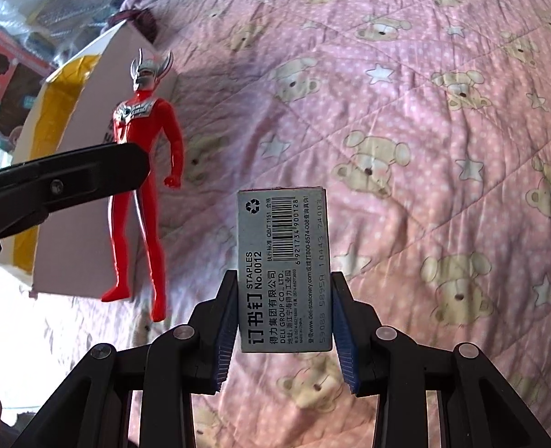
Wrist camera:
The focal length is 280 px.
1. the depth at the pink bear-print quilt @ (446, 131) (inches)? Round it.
About 8 in
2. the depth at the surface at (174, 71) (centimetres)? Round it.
About 34 cm
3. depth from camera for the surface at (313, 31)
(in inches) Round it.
About 11 in
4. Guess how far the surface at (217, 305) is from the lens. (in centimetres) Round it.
About 10 cm
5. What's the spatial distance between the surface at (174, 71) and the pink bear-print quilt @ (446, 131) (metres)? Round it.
About 0.35 m
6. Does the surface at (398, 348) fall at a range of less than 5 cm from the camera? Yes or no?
No
